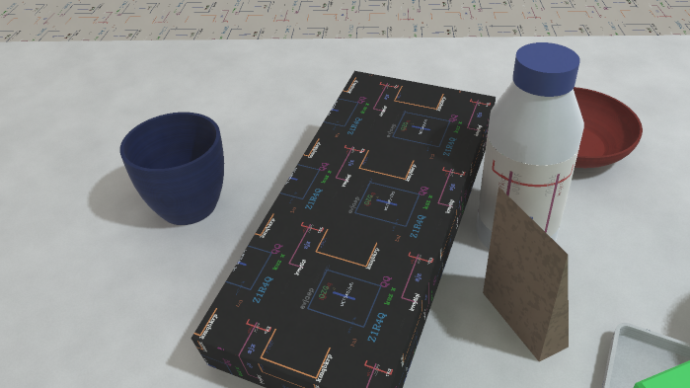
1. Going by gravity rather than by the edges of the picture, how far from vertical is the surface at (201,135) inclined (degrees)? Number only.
4
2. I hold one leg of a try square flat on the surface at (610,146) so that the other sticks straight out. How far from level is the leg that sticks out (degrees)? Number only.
60
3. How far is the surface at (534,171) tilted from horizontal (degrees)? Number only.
90
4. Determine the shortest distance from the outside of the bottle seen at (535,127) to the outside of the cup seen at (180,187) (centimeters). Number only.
15
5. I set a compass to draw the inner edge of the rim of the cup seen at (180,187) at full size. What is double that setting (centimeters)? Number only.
5
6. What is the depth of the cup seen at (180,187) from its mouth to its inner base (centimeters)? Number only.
5
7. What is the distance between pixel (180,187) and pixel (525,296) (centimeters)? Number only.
20
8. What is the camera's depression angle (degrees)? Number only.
42
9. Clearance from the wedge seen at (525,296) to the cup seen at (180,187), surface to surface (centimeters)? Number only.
16
